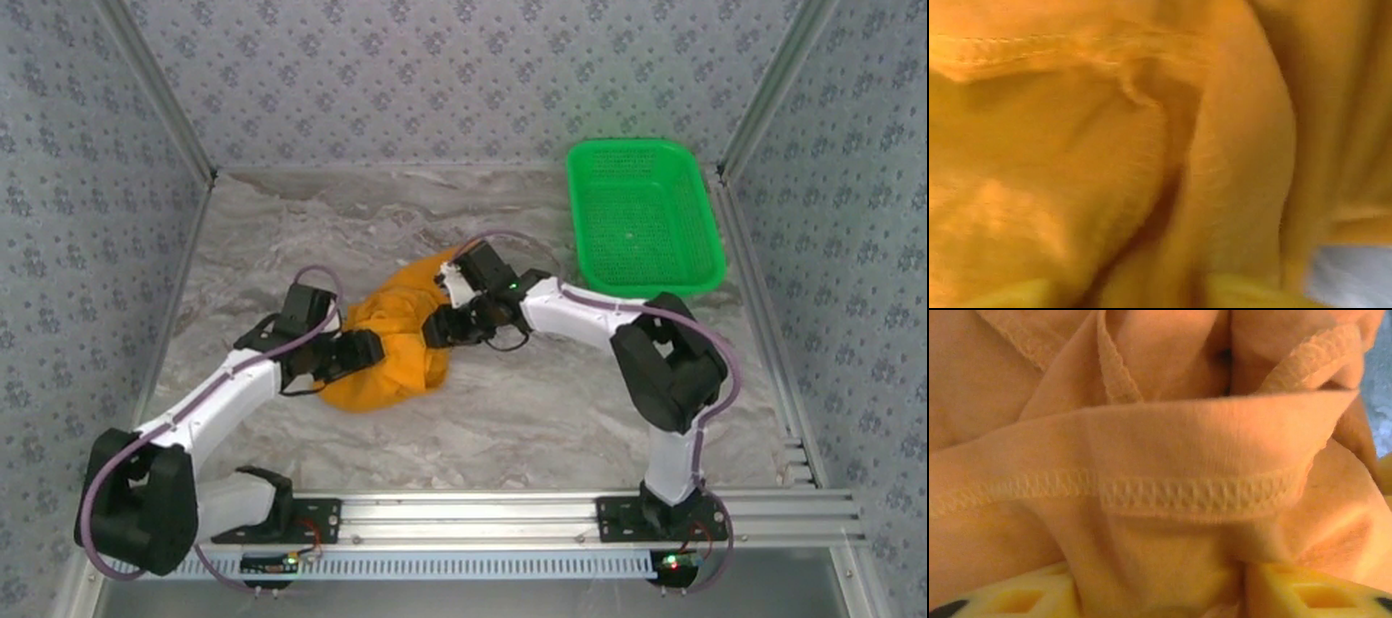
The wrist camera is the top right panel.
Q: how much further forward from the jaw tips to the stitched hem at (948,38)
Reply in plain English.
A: 2.3 cm from the fingertips.
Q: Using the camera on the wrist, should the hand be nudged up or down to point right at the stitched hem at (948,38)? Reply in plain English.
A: I'd say up.
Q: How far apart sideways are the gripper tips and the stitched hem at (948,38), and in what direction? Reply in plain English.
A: 3.5 cm to the left.
